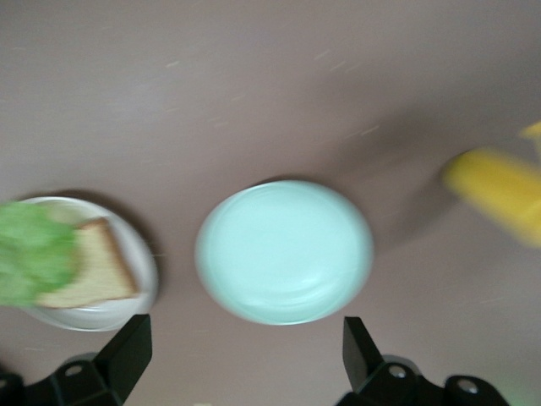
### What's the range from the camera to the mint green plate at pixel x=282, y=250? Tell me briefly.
Looking through the camera, the mint green plate at pixel x=282, y=250 is about 41.7 cm away.

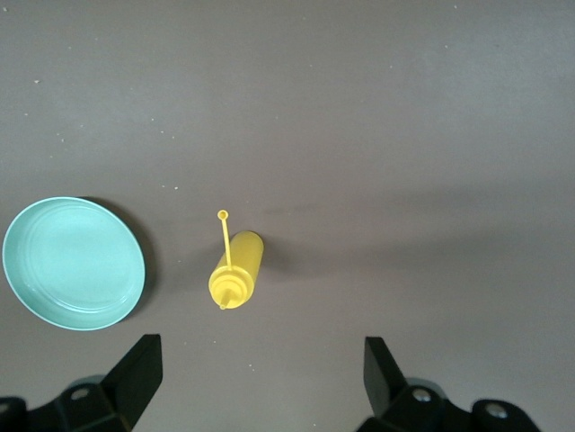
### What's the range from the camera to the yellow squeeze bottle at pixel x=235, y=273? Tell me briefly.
Looking through the camera, the yellow squeeze bottle at pixel x=235, y=273 is about 35.7 cm away.

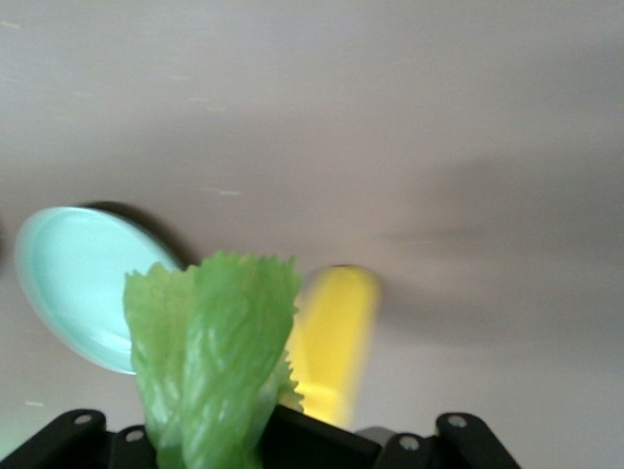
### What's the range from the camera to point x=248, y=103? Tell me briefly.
Looking through the camera, point x=248, y=103 is about 31.8 cm away.

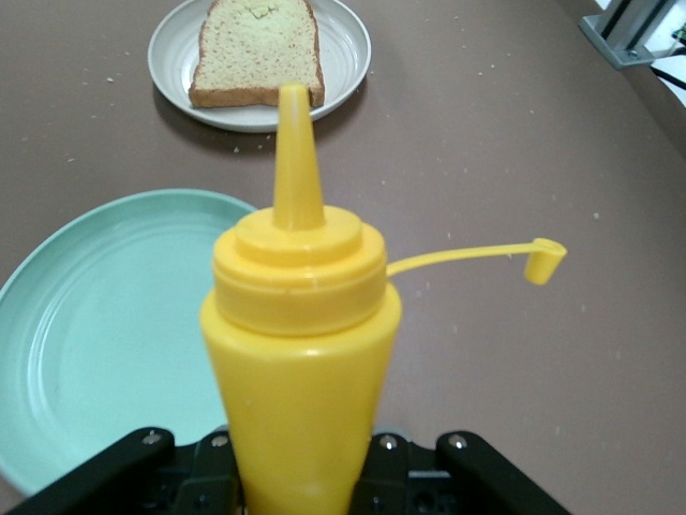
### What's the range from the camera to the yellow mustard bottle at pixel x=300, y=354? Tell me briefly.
Looking through the camera, the yellow mustard bottle at pixel x=300, y=354 is about 7.4 cm away.

